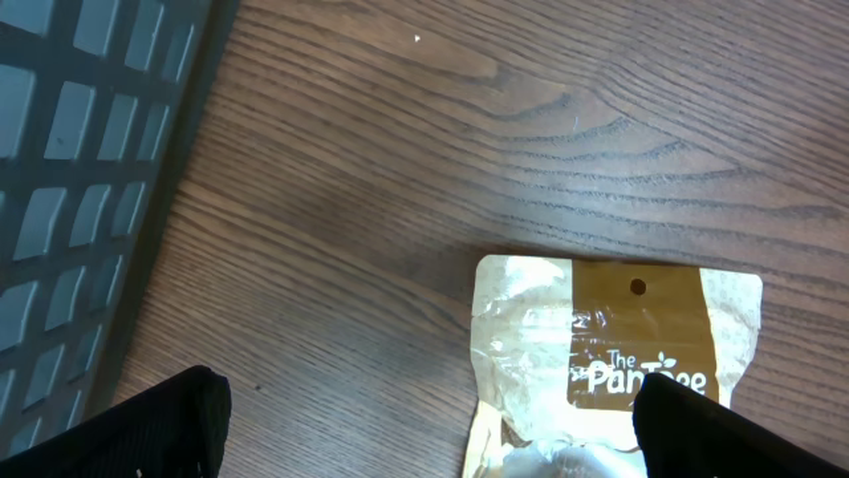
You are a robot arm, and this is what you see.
<question>How far ahead along the tool axis is the brown snack bag at (585, 324) from the TCP? A rough figure will do. Tell me briefly.</question>
<answer>8 centimetres ahead.</answer>
<question>In the left-right direction, how far is the brown snack bag at (585, 324) from the fingers? A rough figure will do. Tell me briefly.</question>
<answer>Looks like 7 centimetres right.</answer>
